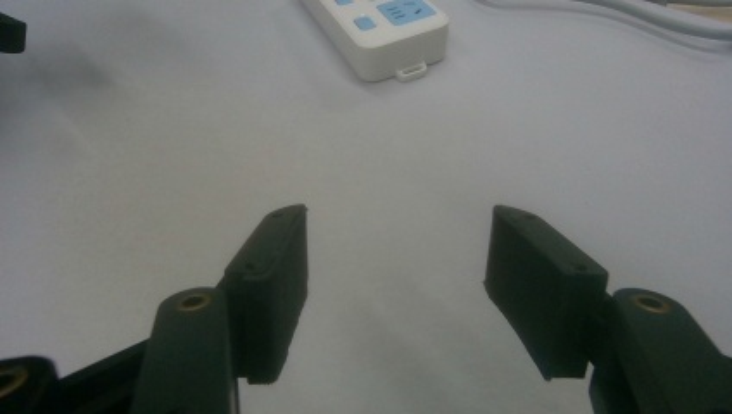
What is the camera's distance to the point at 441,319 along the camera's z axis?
16.8 centimetres

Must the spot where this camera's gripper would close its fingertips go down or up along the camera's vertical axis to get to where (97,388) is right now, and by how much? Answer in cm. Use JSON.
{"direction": "down", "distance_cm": 2.2}

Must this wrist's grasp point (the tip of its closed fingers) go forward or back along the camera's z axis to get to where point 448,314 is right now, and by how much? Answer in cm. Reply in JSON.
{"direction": "forward", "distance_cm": 5.7}

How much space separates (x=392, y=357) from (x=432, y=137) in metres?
0.136

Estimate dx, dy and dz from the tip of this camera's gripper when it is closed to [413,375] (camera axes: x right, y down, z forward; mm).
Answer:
(11, 63, 43)

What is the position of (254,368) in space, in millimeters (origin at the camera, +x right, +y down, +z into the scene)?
(-21, 31, 71)

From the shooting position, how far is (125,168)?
0.780ft

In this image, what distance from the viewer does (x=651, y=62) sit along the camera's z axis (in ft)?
0.871

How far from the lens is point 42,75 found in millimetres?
309

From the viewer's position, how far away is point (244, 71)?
293mm

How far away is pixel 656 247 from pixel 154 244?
257mm

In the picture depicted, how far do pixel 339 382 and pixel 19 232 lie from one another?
20.3 centimetres

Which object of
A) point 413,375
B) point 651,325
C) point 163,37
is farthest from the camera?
point 163,37

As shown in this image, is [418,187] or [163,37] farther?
[163,37]

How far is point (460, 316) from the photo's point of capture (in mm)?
168

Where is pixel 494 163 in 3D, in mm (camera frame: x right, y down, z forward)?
(76, -26, 220)

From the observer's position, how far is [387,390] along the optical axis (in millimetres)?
152

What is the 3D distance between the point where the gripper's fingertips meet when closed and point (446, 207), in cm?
9.8

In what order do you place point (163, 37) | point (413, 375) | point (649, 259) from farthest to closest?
point (163, 37) → point (649, 259) → point (413, 375)

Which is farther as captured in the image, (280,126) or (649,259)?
(280,126)

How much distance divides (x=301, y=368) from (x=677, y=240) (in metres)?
0.190

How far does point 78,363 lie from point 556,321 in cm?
19.6

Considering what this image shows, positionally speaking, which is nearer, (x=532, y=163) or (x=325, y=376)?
(x=325, y=376)

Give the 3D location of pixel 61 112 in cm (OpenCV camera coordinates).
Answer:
(-22.6, -7.0, 27.7)

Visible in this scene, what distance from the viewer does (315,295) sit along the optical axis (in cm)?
17.9

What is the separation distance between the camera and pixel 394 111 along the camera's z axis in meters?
0.253
